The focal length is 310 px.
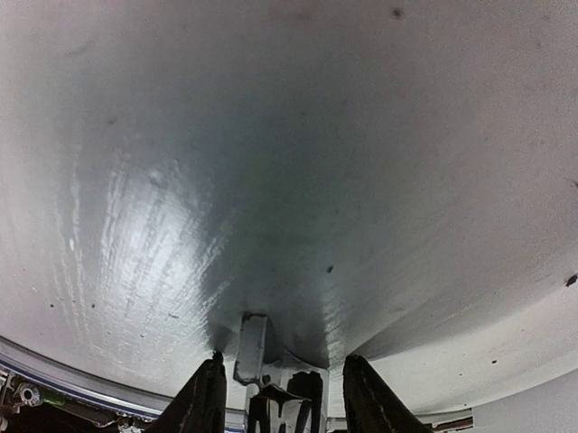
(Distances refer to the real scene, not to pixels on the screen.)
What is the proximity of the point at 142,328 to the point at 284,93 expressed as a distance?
78 millimetres

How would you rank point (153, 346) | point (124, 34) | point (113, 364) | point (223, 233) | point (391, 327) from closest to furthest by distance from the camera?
point (124, 34)
point (223, 233)
point (391, 327)
point (153, 346)
point (113, 364)

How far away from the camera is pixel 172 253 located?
1.93 inches

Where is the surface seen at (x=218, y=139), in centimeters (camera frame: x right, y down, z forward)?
(-0.7, -0.8, 3.2)

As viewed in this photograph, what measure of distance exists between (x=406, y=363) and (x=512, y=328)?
40 millimetres

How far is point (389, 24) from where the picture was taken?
0.87 inches

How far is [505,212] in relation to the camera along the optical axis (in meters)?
0.039

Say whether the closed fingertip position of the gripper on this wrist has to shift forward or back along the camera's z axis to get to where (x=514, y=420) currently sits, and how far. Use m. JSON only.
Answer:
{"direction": "forward", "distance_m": 0.203}

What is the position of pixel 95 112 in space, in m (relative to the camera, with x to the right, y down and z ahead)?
(-0.021, -0.012, 0.029)

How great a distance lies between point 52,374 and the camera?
0.166 meters

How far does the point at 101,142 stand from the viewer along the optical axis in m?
0.032

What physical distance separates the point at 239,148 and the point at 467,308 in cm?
6.5

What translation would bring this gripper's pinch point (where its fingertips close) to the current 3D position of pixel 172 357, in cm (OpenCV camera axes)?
(-4.2, 0.0, 0.7)

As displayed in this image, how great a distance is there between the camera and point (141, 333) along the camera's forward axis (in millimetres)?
83

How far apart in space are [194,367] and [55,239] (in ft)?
0.271

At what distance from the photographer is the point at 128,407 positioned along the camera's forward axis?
204 millimetres

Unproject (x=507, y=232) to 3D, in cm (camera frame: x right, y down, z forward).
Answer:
(3.7, 0.2, 4.2)

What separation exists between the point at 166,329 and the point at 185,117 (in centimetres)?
6.6

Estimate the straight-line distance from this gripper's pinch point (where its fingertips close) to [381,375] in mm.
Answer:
45

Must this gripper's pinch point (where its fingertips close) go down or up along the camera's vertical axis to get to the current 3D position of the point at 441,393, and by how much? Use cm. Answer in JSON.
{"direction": "down", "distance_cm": 7.2}

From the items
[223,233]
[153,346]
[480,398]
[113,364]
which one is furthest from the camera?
[480,398]

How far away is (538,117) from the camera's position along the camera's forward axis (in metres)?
0.027

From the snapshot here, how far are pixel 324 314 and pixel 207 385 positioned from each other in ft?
0.139

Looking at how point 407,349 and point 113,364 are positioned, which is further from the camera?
point 113,364

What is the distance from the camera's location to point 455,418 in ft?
1.220

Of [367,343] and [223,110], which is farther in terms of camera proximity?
[367,343]

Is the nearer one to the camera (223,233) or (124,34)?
(124,34)
